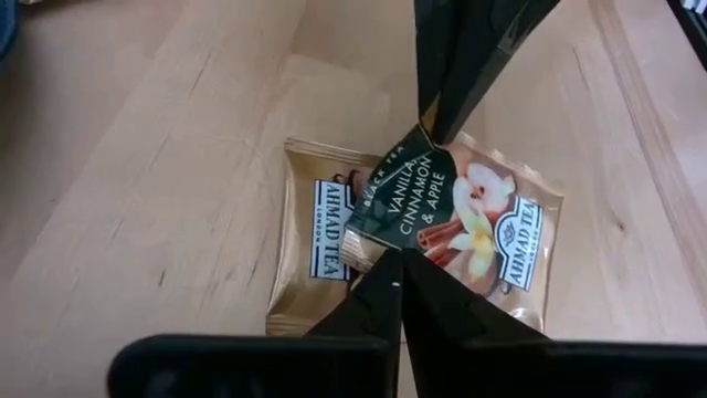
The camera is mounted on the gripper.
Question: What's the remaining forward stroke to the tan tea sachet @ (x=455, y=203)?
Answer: 2.1cm

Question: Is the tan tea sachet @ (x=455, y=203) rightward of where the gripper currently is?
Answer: yes

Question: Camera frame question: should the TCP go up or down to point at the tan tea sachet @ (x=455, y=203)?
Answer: up

